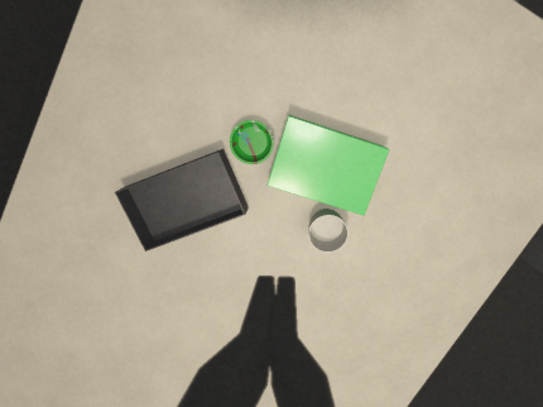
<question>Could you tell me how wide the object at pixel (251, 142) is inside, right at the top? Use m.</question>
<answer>about 0.046 metres</answer>
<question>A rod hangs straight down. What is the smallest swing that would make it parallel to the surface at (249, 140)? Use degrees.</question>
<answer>about 90 deg</answer>
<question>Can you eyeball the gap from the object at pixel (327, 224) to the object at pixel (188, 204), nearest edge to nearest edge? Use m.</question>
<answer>about 0.077 metres</answer>
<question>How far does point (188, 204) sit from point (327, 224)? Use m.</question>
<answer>about 0.176 metres</answer>
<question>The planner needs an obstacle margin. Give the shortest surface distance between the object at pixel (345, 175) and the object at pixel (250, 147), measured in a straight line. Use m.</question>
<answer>about 0.006 metres</answer>
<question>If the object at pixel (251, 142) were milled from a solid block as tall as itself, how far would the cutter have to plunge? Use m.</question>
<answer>about 0.012 metres</answer>
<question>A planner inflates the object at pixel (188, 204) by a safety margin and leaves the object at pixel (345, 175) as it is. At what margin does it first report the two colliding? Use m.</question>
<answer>about 0.037 metres</answer>
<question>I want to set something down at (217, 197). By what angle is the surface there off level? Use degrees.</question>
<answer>about 0 deg</answer>
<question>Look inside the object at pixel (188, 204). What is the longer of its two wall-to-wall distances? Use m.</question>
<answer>about 0.128 metres</answer>
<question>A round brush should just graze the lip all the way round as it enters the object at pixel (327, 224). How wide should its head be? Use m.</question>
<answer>about 0.045 metres</answer>
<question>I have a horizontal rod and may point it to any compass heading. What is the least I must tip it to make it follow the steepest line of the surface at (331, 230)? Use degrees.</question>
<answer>about 1 deg</answer>
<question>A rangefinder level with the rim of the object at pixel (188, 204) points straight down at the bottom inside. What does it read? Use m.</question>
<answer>about 0.030 metres</answer>
